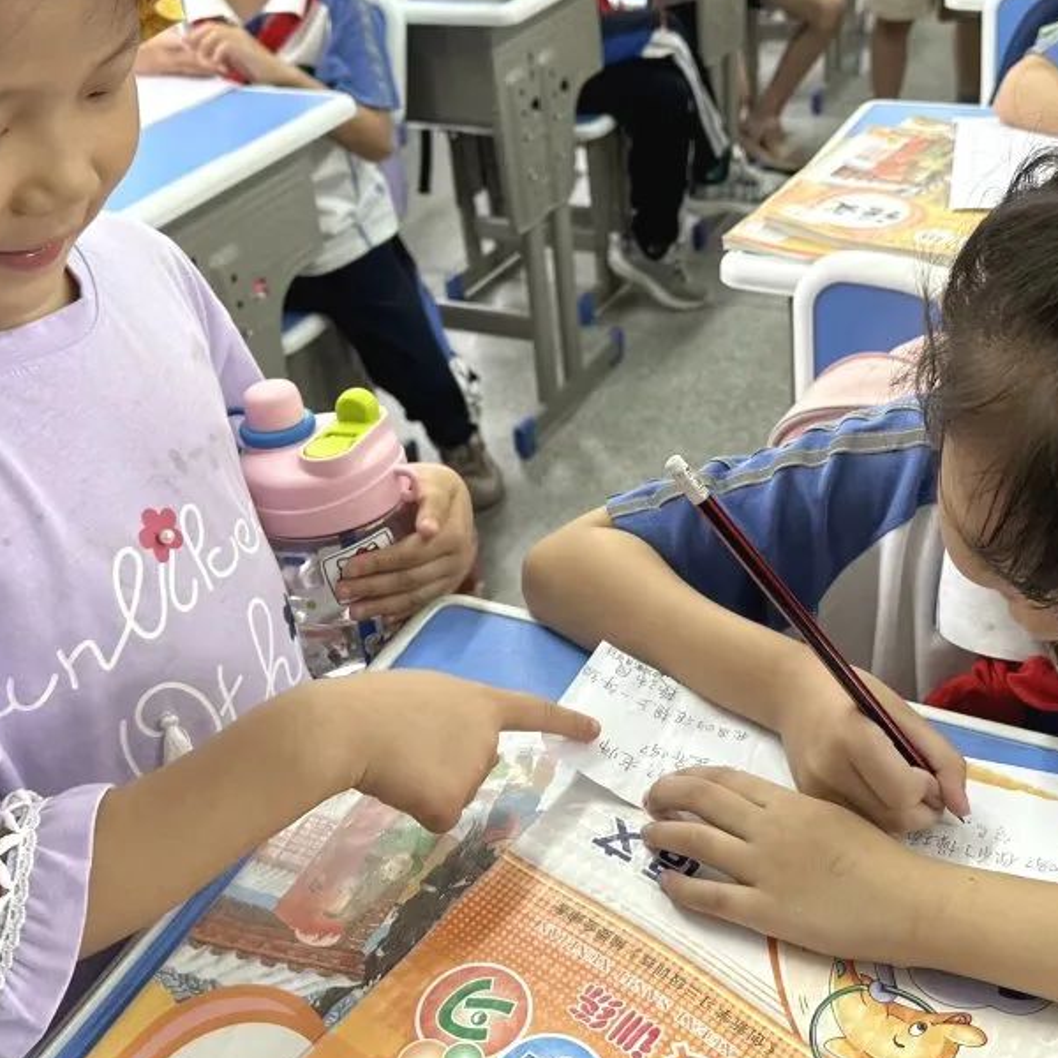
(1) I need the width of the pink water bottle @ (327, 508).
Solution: 7.1cm
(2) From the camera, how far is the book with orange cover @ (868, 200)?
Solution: 116.9cm
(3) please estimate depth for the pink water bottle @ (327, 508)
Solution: 79.8cm
